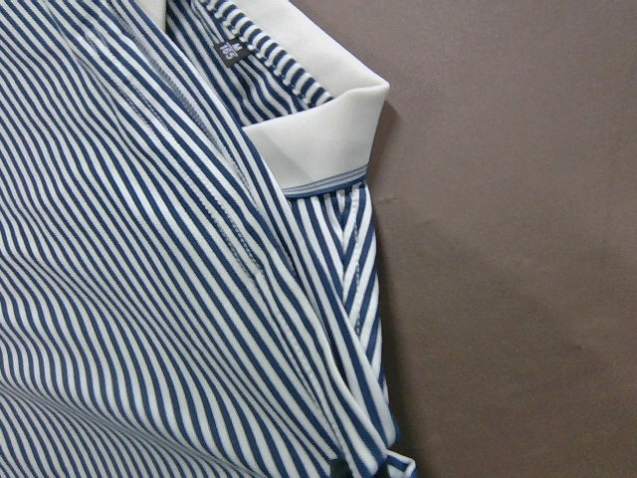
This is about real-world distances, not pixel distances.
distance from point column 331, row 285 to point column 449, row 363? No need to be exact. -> 2 inches.
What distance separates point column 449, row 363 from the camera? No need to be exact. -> 7 inches.
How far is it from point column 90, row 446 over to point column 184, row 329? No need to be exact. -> 3 inches.
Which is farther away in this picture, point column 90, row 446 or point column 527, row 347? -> Point column 90, row 446.
